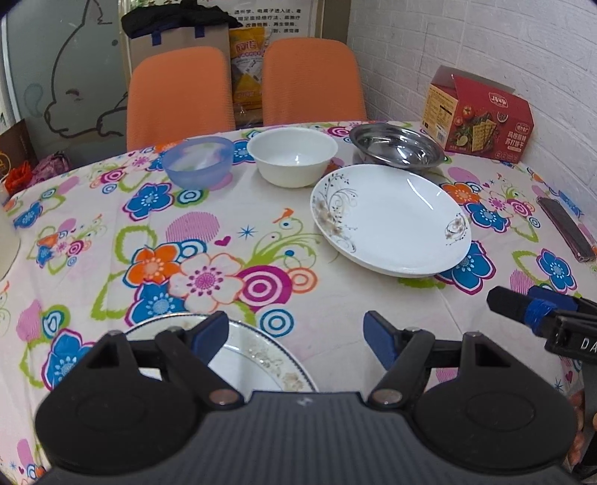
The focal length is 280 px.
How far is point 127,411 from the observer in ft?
0.149

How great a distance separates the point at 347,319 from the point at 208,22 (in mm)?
1169

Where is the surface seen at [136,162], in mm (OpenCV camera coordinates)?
(-296, -149, 398)

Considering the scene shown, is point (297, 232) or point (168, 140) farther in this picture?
point (168, 140)

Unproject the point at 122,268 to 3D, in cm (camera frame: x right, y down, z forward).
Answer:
(-19.7, 2.1, 24.7)

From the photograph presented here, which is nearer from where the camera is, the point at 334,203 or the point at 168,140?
the point at 334,203

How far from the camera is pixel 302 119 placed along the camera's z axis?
35.14 inches

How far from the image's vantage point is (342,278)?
25.6 centimetres

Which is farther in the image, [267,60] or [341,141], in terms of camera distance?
[267,60]

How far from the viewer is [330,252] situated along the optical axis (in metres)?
0.279

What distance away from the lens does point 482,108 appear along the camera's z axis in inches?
15.87

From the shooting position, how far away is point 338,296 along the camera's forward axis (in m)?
0.244

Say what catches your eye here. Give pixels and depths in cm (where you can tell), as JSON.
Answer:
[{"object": "red cracker box", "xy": [481, 119], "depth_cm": 42.1}, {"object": "steel bowl", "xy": [397, 146], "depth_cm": 41.1}, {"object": "white bowl", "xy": [293, 155], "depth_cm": 39.0}, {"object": "dark flat case", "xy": [567, 228]}, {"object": "pale blue plastic bowl", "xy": [198, 160], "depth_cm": 37.7}]

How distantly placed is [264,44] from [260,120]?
413mm

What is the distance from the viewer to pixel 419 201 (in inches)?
13.01

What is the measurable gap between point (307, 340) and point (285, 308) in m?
0.036

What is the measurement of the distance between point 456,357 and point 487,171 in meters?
0.495

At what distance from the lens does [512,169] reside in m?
0.470
